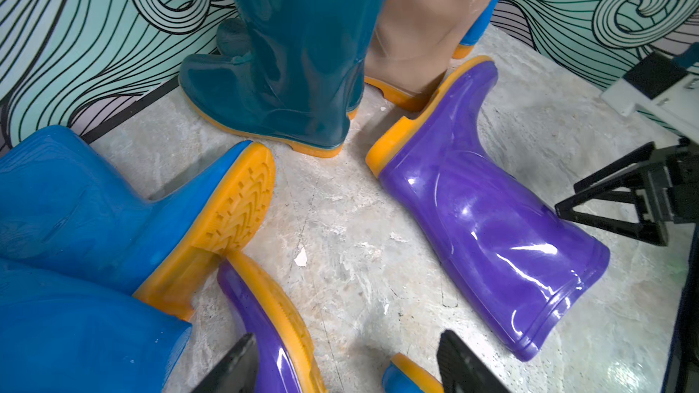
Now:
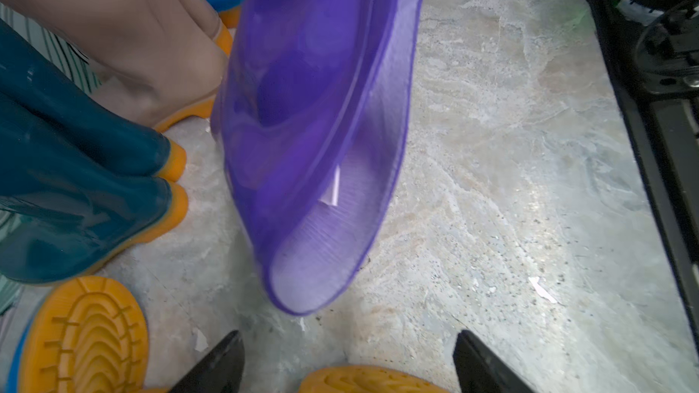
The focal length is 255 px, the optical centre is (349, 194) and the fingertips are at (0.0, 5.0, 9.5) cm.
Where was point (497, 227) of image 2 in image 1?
[554, 357]
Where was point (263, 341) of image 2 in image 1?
[350, 297]
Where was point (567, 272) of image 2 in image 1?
out of view
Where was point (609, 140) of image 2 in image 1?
[653, 363]
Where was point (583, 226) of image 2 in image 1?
out of view
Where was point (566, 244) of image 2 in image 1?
out of view
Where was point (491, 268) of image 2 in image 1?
[536, 379]
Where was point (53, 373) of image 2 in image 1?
[230, 205]
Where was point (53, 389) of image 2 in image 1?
[223, 215]
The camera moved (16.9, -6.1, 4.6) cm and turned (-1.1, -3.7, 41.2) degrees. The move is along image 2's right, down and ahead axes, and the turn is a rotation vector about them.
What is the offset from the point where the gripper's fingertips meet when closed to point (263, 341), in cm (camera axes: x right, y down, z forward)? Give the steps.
Same point in image 1: (350, 297)
Lens distortion: small
With the camera's turn undone = (350, 297) rotated by (1.1, 3.7, -41.2) degrees = (431, 261)
Shift in x = 431 - 263 = 168 px
Pixels from centre = 431 - 349 = 82 px
Depth = (focal length * move right - pixels from centre * move ahead) / shift = (255 * 16.9 - 82 * 4.6) / 168 = (4309.5 - 377.2) / 168 = 3932.3 / 168 = 23.4 cm
Right of the camera ≈ -7.8 cm
Down from the camera ≈ 12.6 cm
From the fingertips = (right, down, depth) - fingertips = (-7.8, 12.6, 23.4) - (0.0, 5.0, 9.5) = (-7.8, 7.6, 13.9) cm
Between the fingers? no
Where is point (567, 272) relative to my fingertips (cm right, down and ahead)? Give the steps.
Same point in image 1: out of view, so can't triangulate
Estimated depth ≈ 19.7 cm
Right of the camera ≈ 16.9 cm
Down from the camera ≈ 5.6 cm
From the fingertips = (right, down, depth) - fingertips = (16.9, 5.6, 19.7) - (0.0, 5.0, 9.5) = (16.9, 0.6, 10.2) cm
Between the fingers? no
